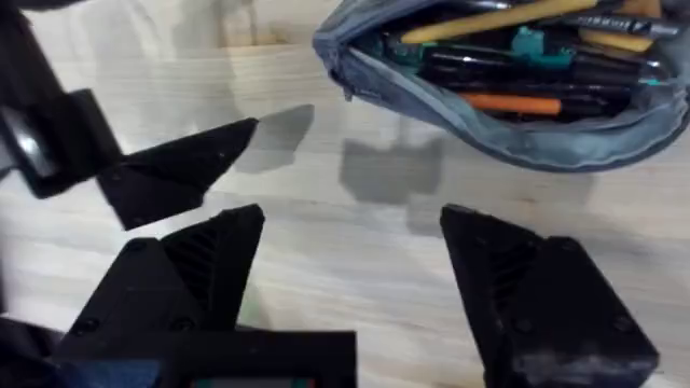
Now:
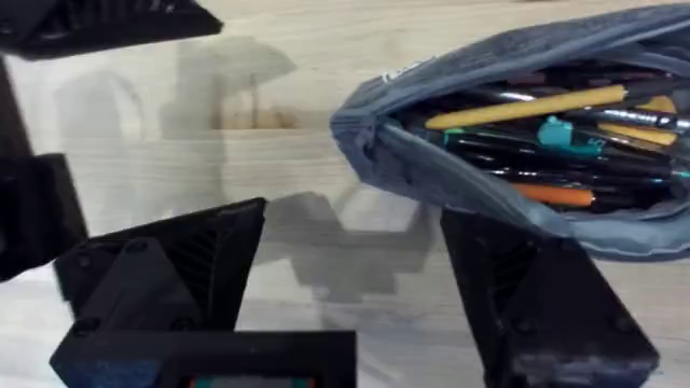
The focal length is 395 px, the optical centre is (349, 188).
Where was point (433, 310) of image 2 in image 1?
[418, 207]
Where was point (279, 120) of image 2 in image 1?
[275, 36]
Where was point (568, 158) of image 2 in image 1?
[539, 69]
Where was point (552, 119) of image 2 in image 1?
[523, 29]
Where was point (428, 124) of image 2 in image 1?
[405, 39]
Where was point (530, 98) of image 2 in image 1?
[506, 6]
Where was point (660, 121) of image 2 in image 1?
[633, 26]
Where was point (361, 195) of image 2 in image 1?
[353, 107]
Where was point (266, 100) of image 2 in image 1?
[262, 17]
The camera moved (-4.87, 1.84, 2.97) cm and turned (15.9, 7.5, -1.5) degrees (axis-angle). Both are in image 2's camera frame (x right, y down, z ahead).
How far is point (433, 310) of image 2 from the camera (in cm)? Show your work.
In image 1: (418, 207)
Lens distortion: small
Without the rotation = (418, 207) rotated by (-15.9, -7.5, 1.5) degrees = (366, 322)
Shift in x = 366 - 433 = -67 px
Pixels from centre = 366 - 349 = 17 px
Depth = (focal length * move right - pixels from centre * move ahead) / shift = (395 * (-4.87) - 17 * 2.97) / (-67) = (-1923.65 - 50.49) / (-67) = -1974.14 / (-67) = 29.5 cm
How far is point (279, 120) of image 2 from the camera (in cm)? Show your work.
In image 1: (275, 36)
Lens distortion: small
Without the rotation = (275, 36) rotated by (-15.9, -7.5, 1.5) degrees = (229, 147)
Shift in x = 229 - 279 = -50 px
Pixels from centre = 229 - 349 = -120 px
Depth = (focal length * move right - pixels from centre * move ahead) / shift = (395 * (-4.87) - (-120) * 2.97) / (-50) = (-1923.65 - (-356.4)) / (-50) = -1567.25 / (-50) = 31.3 cm
